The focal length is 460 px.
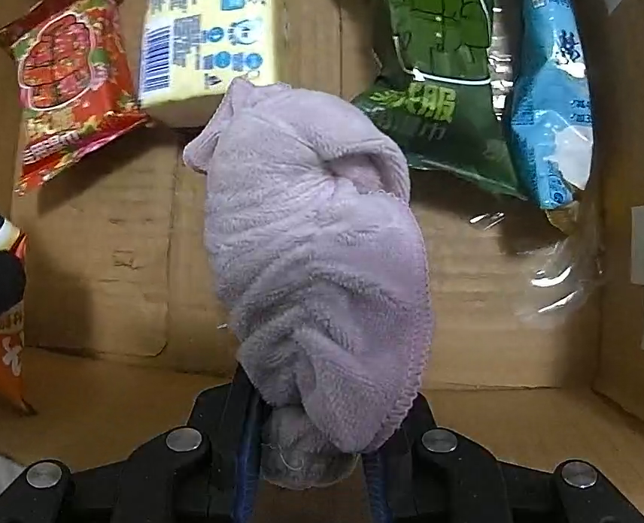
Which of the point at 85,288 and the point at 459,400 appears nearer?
the point at 459,400

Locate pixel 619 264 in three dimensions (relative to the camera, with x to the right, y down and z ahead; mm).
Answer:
(124, 3, 165)

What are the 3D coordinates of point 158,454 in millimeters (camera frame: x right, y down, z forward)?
(-28, 34, 73)

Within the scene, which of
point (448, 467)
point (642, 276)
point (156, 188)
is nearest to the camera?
point (448, 467)

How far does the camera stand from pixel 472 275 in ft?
0.64

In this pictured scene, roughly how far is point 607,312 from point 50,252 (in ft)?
0.94

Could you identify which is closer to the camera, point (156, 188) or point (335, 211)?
point (335, 211)

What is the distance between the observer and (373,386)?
0.08 metres

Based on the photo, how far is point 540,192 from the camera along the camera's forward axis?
15.6cm

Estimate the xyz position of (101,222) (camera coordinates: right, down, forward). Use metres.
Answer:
(-0.117, -0.019, 0.228)

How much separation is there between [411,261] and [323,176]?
0.071 feet

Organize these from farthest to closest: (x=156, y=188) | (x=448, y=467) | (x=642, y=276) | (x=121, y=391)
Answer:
(x=156, y=188) > (x=121, y=391) > (x=642, y=276) > (x=448, y=467)

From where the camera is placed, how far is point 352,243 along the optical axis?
7.5 cm

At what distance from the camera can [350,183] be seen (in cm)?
8.2

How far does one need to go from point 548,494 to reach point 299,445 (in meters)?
0.05

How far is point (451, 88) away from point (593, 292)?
0.11 metres

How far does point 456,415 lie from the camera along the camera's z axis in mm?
167

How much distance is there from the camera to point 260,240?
0.08m

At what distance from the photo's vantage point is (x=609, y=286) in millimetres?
174

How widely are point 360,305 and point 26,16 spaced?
0.26m

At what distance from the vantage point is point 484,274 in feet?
0.63

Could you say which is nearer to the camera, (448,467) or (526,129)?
(448,467)

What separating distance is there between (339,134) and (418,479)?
63 mm
